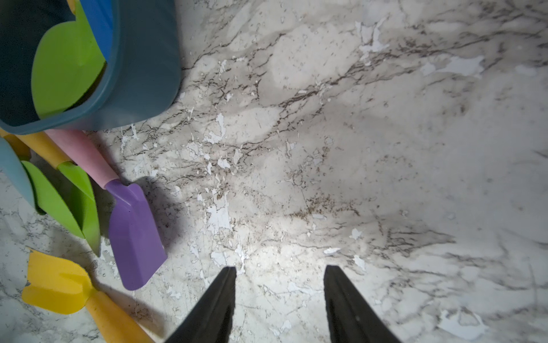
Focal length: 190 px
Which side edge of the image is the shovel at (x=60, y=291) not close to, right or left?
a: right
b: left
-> a
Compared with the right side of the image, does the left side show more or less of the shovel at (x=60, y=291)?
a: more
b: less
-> a
